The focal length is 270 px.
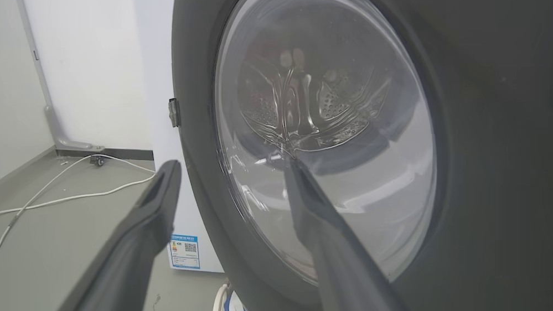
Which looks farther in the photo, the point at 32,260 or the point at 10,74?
the point at 10,74

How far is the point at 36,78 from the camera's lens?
3.122 ft

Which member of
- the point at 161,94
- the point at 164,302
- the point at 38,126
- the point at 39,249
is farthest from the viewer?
the point at 38,126

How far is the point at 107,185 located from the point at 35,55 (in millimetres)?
588

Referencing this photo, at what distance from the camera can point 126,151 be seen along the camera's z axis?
1.149 meters

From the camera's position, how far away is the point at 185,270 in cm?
68.7

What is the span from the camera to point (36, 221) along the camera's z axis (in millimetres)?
793

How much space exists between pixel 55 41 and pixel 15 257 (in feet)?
2.550

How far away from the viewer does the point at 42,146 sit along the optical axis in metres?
1.013

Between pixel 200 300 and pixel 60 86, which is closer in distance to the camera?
pixel 200 300

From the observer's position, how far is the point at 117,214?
857mm

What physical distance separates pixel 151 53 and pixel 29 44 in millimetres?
924

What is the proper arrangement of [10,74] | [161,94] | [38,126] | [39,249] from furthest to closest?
1. [38,126]
2. [10,74]
3. [39,249]
4. [161,94]

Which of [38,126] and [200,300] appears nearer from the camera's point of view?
[200,300]

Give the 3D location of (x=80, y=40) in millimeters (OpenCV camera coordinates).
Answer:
(-737, -434, 919)

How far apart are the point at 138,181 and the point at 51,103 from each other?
51.2 cm

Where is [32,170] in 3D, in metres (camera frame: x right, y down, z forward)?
(-0.987, 0.064, 0.975)

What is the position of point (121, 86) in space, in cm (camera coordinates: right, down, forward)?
(-61.8, -27.7, 100.6)

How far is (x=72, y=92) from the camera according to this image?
1.011 meters

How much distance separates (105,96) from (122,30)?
0.281 meters

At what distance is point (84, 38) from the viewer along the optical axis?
91.6 cm

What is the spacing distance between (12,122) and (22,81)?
16.2cm

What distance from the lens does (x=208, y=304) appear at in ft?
2.007
